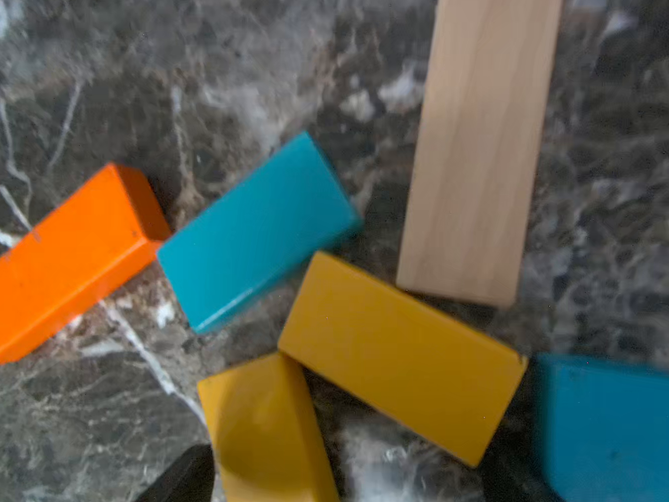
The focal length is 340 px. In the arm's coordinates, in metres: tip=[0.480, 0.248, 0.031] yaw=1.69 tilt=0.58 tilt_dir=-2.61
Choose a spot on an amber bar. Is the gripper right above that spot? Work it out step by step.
Amber bar: pixel (275, 453)
Going straight down, the gripper lands at: (355, 443)
Error right in the image ~ -0.019 m
Error up in the image ~ 0.001 m
Image right, in the arm's axes = (cos(yaw), sin(yaw)) = (cos(1.69), sin(1.69)) = (-0.119, 0.993)
Image up, in the arm's axes = (-sin(yaw), cos(yaw)) = (-0.993, -0.119)
Move = error right * image right + error up * image up = -0.019 * (-0.119, 0.993) + 0.001 * (-0.993, -0.119) = (0.001, -0.019) m
New position = tip + move = (0.480, 0.248) + (0.001, -0.019) = (0.481, 0.229) m
Distance to move = sqrt(0.001**2 + (-0.019)**2) = 0.019 m
Lined up (within 0.02 m)? 0.019 < 0.02, so yes
